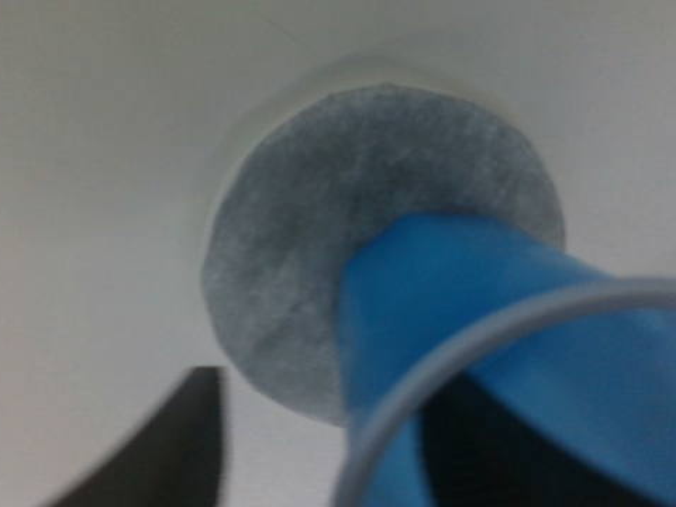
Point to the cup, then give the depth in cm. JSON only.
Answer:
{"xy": [506, 338], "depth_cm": 16.2}

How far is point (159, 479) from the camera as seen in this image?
0.253 feet

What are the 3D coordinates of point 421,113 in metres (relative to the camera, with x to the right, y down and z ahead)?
(0.018, -0.030, 0.139)

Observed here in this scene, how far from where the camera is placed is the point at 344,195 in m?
0.144

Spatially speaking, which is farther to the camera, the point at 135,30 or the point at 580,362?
the point at 580,362

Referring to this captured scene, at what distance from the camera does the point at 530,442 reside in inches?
3.34

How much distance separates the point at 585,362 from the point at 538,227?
0.141ft

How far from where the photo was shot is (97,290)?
0.146 meters

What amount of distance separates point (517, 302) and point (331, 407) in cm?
5.4

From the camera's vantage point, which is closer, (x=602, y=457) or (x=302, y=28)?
(x=302, y=28)

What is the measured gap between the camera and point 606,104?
0.478ft

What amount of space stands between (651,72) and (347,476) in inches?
4.83

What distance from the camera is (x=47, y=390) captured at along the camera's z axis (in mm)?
154

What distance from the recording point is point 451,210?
0.487 ft

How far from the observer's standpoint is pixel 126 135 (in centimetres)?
13.5

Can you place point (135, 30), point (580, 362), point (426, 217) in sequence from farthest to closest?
point (580, 362), point (426, 217), point (135, 30)

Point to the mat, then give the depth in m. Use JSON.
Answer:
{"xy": [323, 211], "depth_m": 0.145}

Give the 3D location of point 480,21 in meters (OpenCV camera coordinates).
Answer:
(0.030, -0.048, 0.135)

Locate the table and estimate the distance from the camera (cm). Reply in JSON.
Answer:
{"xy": [14, 199], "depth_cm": 13.7}

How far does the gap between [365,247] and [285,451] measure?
60mm
